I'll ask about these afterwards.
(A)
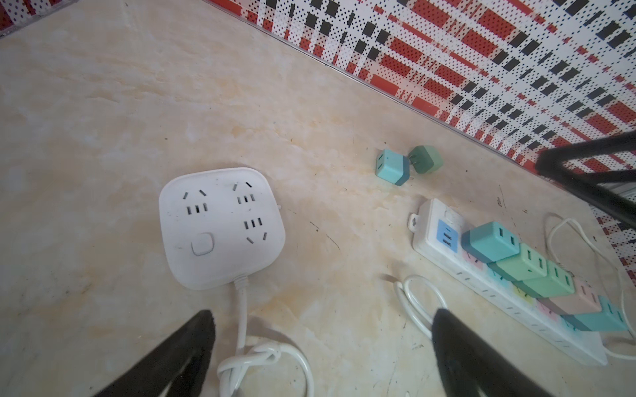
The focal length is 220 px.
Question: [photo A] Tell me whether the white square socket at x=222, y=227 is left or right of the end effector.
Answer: left

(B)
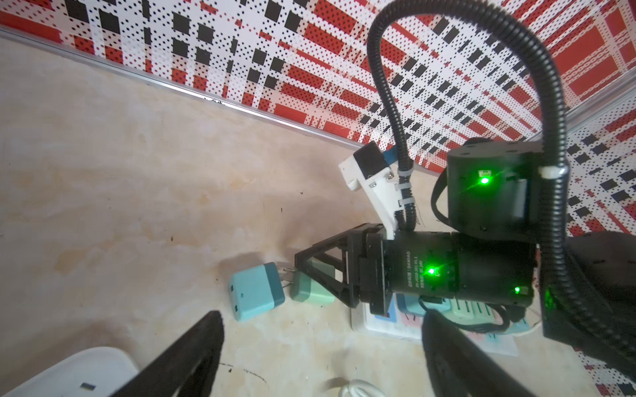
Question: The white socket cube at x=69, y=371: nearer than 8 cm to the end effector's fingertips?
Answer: No

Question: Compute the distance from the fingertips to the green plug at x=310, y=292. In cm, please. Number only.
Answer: 15.4

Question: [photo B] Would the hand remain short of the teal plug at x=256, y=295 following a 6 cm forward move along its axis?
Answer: Yes

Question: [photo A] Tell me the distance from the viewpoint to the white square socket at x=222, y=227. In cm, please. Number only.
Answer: 19.8

